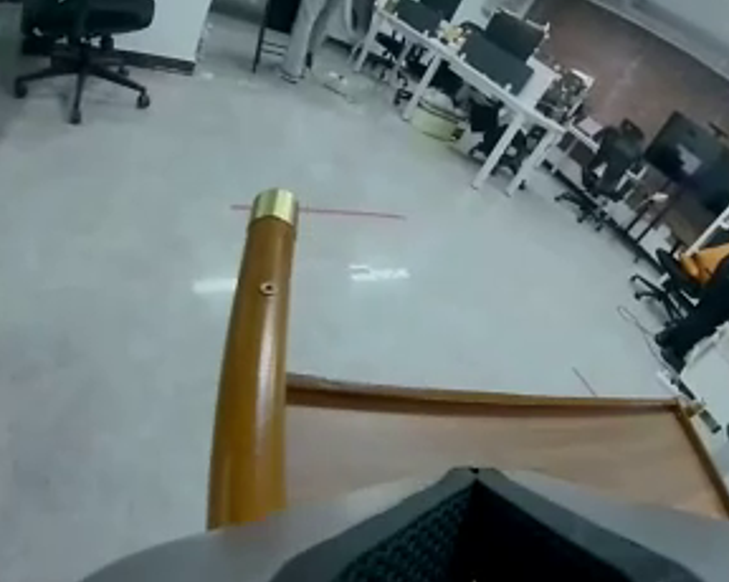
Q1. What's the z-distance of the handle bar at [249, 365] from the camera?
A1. 0.16 m

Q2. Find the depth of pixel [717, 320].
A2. 1.83 m

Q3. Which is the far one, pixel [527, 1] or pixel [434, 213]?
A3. pixel [527, 1]

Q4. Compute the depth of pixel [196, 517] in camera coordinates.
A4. 0.77 m

